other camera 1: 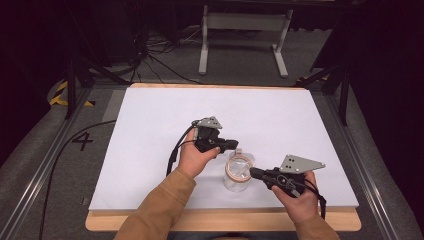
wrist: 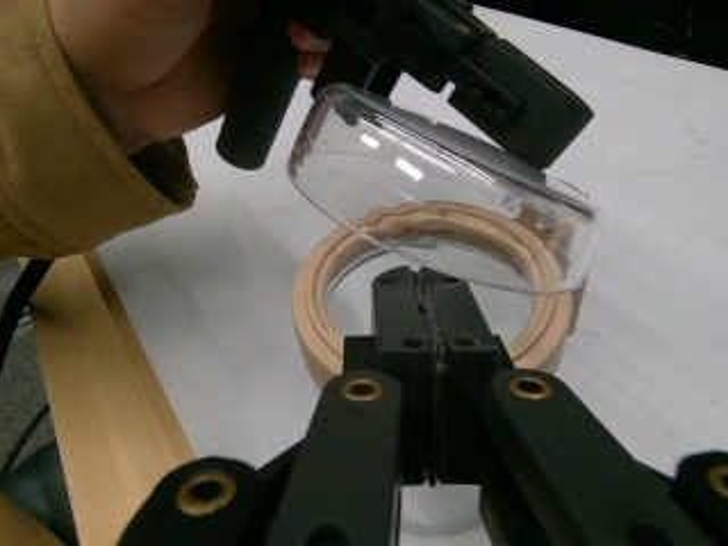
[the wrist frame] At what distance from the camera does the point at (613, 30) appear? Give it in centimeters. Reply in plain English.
The depth is 150.5 cm.
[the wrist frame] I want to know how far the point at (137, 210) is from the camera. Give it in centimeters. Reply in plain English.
22.1 cm.
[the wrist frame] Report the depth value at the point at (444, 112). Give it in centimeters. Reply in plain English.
Somewhere near 40.7 cm.
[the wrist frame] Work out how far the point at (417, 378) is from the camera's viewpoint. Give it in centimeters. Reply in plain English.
The depth is 7.8 cm.
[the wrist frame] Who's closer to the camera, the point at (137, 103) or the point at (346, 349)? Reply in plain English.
The point at (346, 349), by the look of it.
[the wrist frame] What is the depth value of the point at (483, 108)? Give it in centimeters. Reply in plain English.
Roughly 15.4 cm from the viewpoint.
